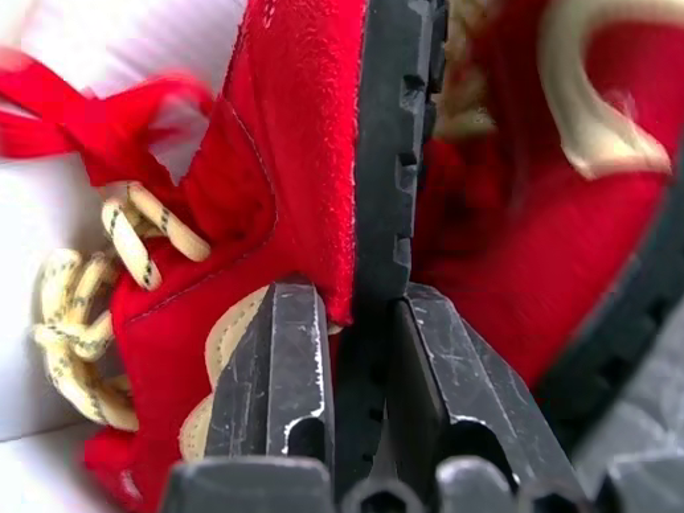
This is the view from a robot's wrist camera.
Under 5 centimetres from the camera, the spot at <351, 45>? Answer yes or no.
no
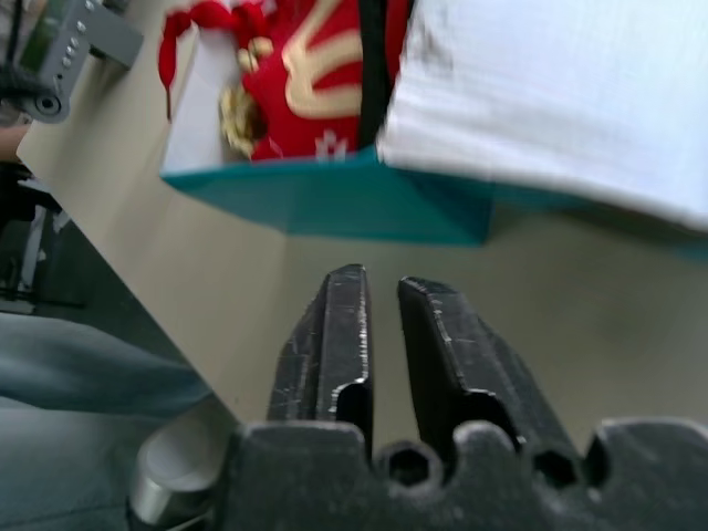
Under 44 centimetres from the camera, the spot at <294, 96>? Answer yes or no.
yes
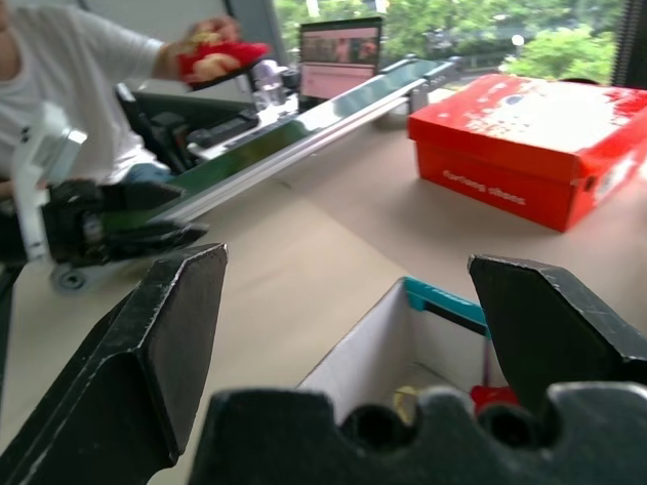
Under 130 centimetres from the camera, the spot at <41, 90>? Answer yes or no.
yes
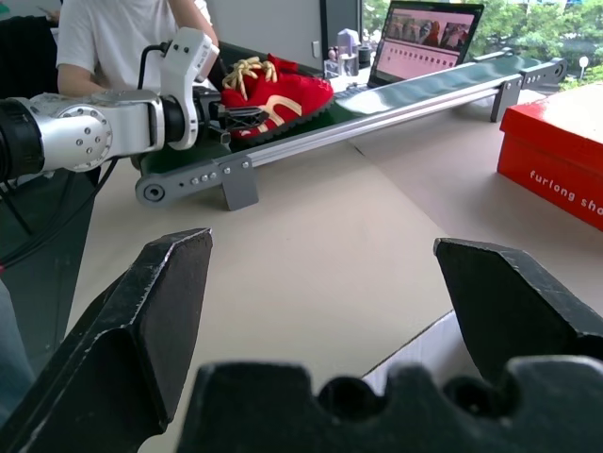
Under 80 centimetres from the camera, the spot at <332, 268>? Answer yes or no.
yes
